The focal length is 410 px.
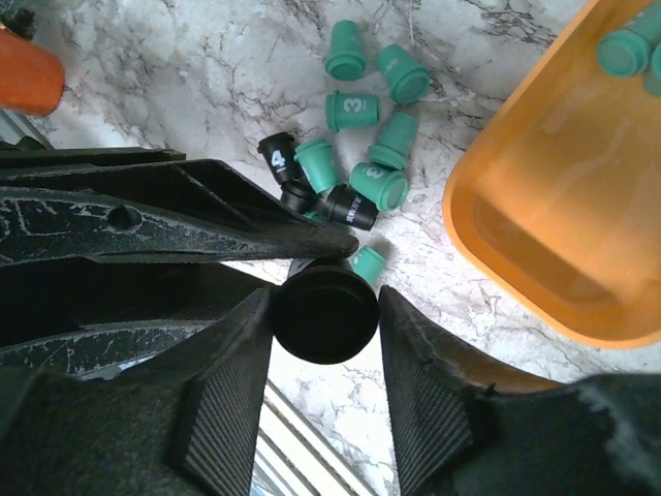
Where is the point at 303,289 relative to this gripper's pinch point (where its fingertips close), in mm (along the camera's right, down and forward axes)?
(-4, -5, -20)

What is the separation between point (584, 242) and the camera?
30.4cm

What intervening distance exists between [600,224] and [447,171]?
0.121 metres

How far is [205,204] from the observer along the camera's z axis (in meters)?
0.156

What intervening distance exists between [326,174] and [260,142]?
0.070 meters

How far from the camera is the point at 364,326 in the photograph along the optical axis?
0.133 metres

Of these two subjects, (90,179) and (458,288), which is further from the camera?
(458,288)

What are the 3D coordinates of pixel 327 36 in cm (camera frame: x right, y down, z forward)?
(-0.5, -20.1, 38.0)

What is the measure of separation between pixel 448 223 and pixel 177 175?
0.184 metres

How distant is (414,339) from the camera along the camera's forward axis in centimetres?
9.5

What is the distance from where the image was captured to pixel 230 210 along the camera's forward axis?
0.505 ft

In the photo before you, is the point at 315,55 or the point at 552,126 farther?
the point at 315,55

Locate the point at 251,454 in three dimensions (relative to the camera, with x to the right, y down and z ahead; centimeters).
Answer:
(-2.2, 5.6, 11.1)

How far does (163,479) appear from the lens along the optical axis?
6.0 cm

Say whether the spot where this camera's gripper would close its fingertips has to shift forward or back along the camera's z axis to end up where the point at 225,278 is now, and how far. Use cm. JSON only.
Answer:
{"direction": "forward", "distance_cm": 2.9}

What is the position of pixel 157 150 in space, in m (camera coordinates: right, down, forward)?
(-0.077, -0.044, 0.176)

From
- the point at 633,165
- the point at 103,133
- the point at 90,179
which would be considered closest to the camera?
the point at 90,179

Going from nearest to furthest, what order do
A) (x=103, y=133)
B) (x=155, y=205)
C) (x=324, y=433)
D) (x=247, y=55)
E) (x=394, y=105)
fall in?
1. (x=155, y=205)
2. (x=394, y=105)
3. (x=324, y=433)
4. (x=247, y=55)
5. (x=103, y=133)

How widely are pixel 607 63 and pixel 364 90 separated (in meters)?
0.187

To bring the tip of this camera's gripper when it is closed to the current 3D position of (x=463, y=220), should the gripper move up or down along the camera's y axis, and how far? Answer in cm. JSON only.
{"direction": "up", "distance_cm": 4.1}

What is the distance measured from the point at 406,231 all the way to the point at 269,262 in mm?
138

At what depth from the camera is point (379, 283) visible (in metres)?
0.363

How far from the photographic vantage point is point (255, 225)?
0.499 feet

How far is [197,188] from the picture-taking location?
0.516ft

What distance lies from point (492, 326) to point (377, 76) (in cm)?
23.7

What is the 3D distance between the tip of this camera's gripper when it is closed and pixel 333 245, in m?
0.021
